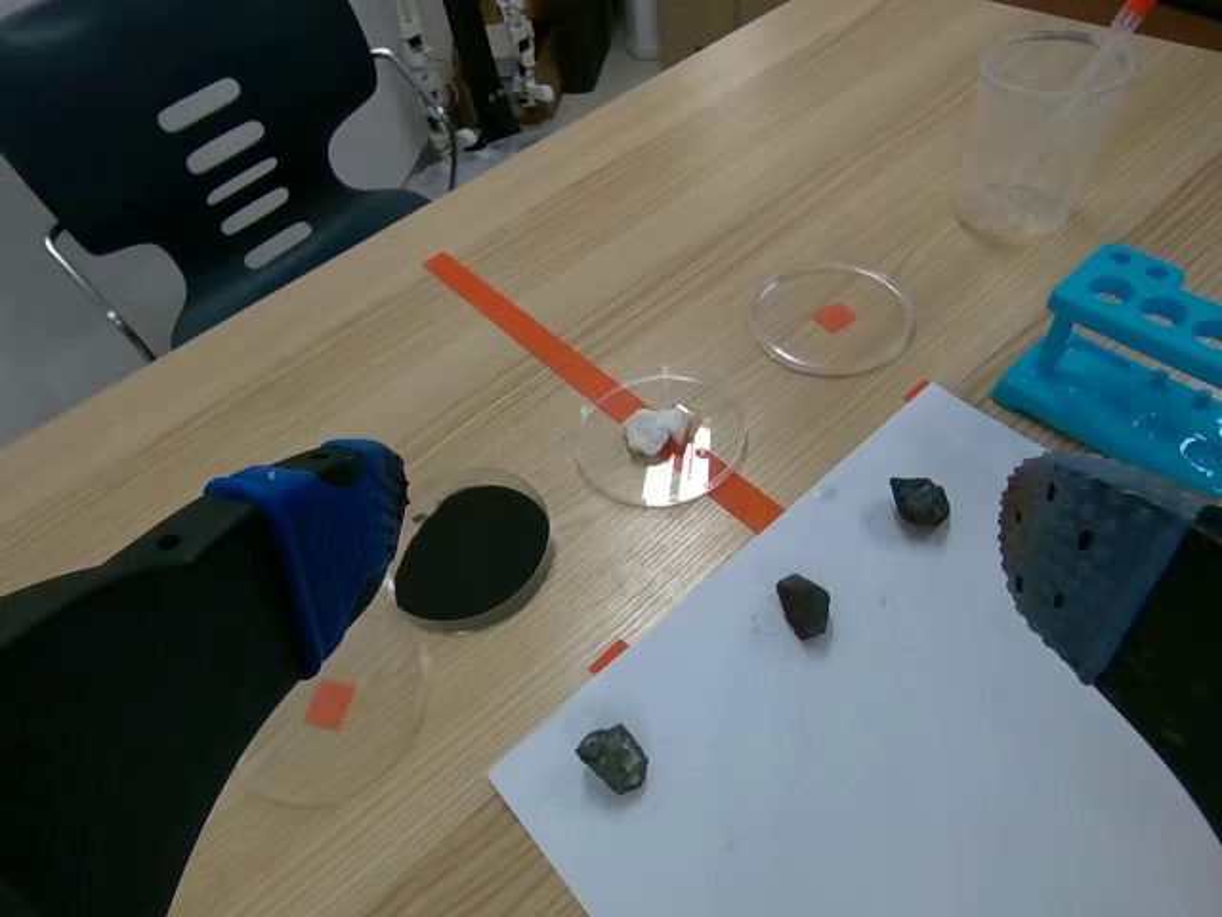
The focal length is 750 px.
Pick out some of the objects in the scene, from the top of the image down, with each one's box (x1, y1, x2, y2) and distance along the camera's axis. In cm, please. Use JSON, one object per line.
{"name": "dark blue chair", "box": [0, 0, 428, 359], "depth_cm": 92.6}
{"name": "clear plastic cup", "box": [955, 29, 1136, 239], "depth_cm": 40.8}
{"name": "blue test tube rack", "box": [993, 245, 1222, 493], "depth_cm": 35.3}
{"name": "clear petri dish", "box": [750, 264, 916, 376], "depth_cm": 43.8}
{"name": "clear petri dish", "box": [577, 374, 747, 508], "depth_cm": 39.3}
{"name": "white paper sheet", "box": [491, 388, 1222, 917], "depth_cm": 30.1}
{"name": "white stone", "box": [624, 407, 699, 457], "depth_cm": 38.9}
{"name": "petri dish with black powder", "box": [388, 470, 554, 632], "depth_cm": 37.0}
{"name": "black rock", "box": [890, 478, 951, 527], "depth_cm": 33.6}
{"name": "black rock", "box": [775, 573, 831, 640], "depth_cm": 31.4}
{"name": "clear petri dish", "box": [237, 602, 428, 806], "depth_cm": 32.7}
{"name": "black rock", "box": [577, 724, 649, 795], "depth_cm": 28.6}

